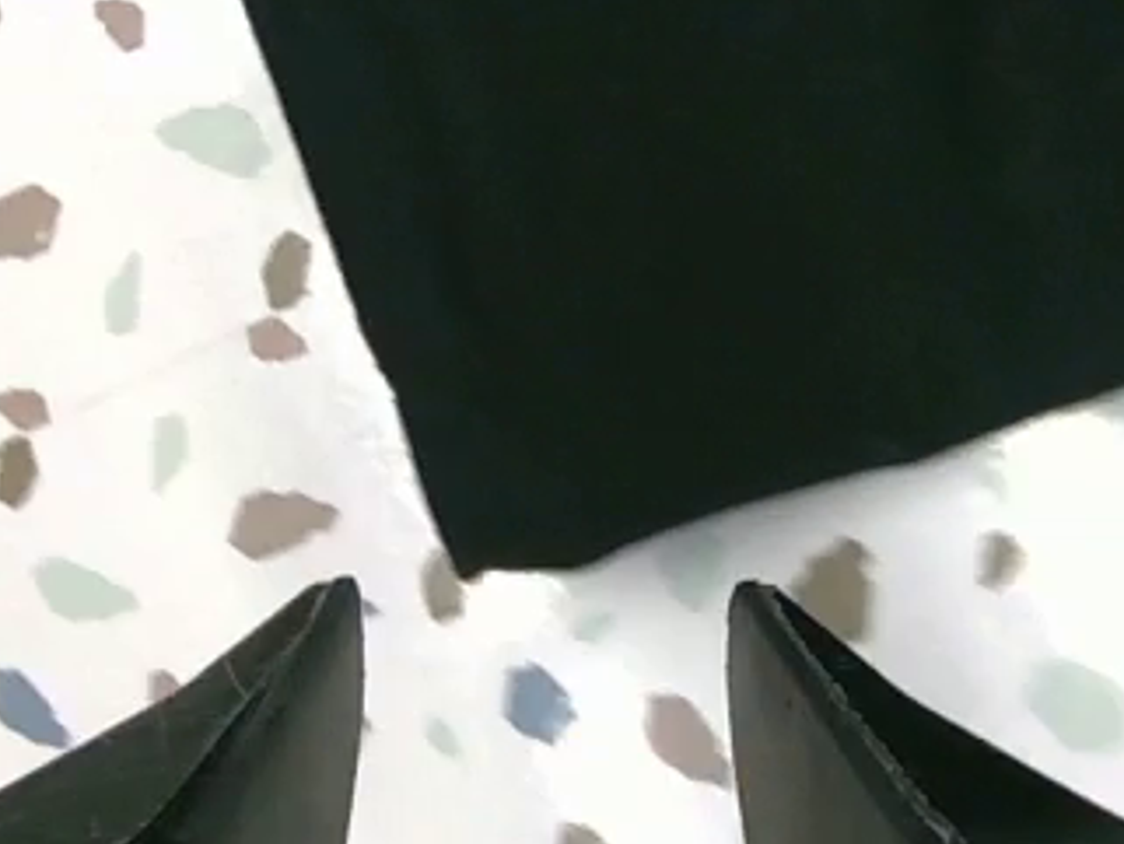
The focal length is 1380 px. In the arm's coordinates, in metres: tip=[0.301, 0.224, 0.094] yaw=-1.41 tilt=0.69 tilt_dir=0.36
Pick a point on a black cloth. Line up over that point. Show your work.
Black cloth: at (849, 29)
Going straight down, the gripper lands at: (634, 449)
Gap right in the image ≈ 0.035 m
Gap up in the image ≈ 0.069 m
Image right, in the arm's axes = (cos(yaw), sin(yaw)) = (cos(-1.41), sin(-1.41)) = (0.160, -0.987)
Image up, in the arm's axes = (-sin(yaw), cos(yaw)) = (0.987, 0.160)
Move = gap right × image right + gap up × image up = 0.035 × (0.160, -0.987) + 0.069 × (0.987, 0.160) = (0.074, -0.024) m
Target = tip + move = (0.301, 0.224) + (0.074, -0.024) = (0.375, 0.200) m
Distance to move = √(0.074² + (-0.024)²) = 0.078 m
Lined up before the move (within 0.02 m)? 0.078 ≥ 0.02, so no
